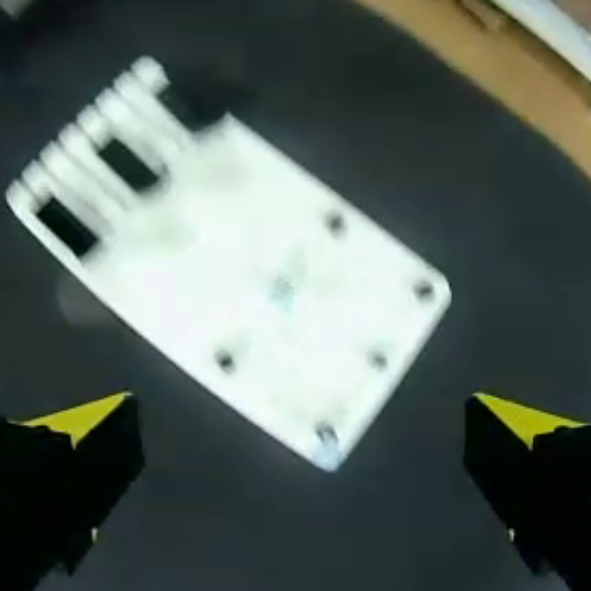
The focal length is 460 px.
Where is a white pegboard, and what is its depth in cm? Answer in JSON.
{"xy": [250, 274], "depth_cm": 30.0}
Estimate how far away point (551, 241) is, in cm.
36.6
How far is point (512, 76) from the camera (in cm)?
141.8
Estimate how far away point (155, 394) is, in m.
0.272
